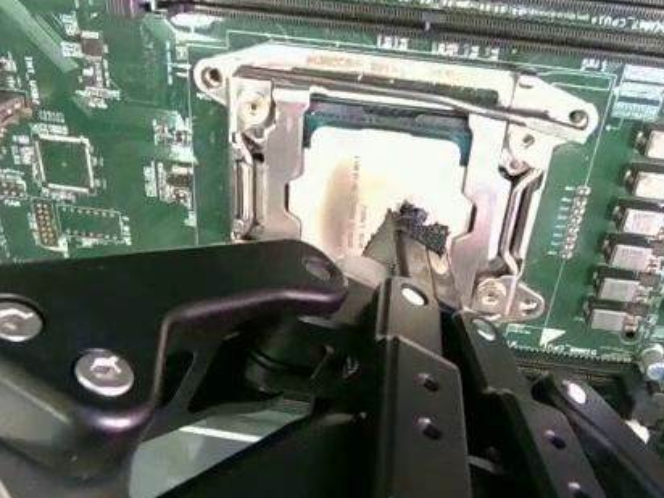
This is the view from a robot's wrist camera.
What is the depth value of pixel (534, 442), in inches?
Approximately 3.5 inches.
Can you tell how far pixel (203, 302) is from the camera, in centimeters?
Approximately 9.2 centimeters.
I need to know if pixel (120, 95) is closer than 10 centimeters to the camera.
No.
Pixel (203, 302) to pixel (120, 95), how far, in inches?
Approximately 4.2 inches.
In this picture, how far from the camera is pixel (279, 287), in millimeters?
Approximately 104 millimeters.
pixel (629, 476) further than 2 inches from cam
Yes.
